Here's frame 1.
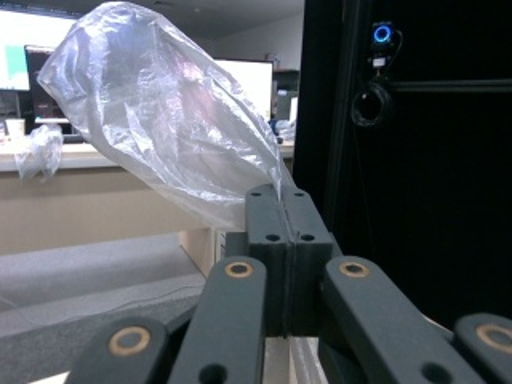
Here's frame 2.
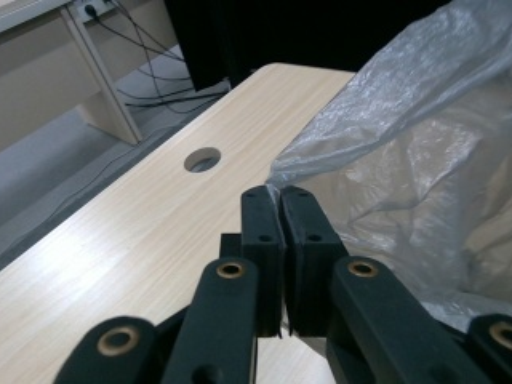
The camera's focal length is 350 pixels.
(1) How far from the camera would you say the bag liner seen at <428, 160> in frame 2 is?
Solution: approximately 0.15 m
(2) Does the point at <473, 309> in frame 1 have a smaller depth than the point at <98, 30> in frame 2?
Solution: yes
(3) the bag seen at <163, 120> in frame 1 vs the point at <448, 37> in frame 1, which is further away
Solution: the point at <448, 37> in frame 1
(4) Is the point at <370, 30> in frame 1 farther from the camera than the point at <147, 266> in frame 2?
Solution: yes
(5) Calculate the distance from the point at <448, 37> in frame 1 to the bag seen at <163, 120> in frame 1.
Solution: approximately 1.34 m
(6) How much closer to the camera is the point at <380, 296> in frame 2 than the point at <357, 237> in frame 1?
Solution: 1.54 m
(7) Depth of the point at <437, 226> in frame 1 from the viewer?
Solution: approximately 1.27 m
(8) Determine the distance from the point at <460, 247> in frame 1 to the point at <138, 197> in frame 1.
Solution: approximately 1.33 m
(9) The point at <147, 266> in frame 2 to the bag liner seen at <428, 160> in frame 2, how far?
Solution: approximately 0.28 m
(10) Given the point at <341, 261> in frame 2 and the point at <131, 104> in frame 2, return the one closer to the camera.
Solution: the point at <341, 261> in frame 2
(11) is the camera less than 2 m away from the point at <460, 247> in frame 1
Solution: yes
